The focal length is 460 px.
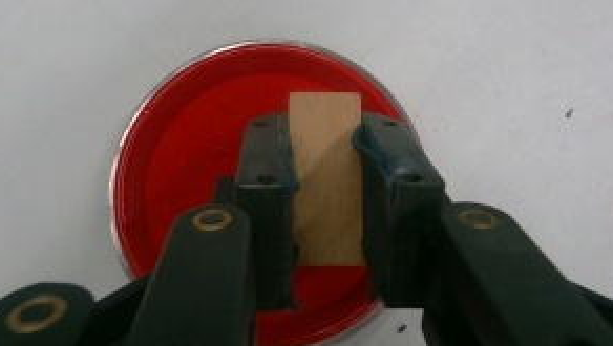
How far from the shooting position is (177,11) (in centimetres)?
13.0

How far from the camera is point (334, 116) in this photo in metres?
0.100

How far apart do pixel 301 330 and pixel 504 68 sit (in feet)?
0.305

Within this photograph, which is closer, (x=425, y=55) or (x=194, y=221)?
(x=194, y=221)

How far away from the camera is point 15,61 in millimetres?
127

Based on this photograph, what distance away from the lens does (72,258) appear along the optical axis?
12.0 cm

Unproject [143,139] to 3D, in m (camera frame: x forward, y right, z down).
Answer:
(0.111, -0.040, -0.008)

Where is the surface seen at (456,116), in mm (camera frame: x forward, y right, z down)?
(130, 42, -16)

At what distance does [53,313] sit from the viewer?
0.193ft

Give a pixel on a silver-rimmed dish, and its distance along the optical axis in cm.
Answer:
[168, 141], 11.4 cm

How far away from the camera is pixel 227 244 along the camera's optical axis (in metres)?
0.070

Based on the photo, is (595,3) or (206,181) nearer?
(206,181)

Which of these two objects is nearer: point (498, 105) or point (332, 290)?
point (332, 290)

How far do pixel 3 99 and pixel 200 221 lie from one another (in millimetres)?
88

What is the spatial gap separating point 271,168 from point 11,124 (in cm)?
8.6

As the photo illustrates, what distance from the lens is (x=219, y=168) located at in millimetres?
114

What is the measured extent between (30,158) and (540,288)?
126 millimetres

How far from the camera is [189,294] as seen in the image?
0.060 m

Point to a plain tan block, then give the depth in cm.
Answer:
(328, 177), 10.0 cm
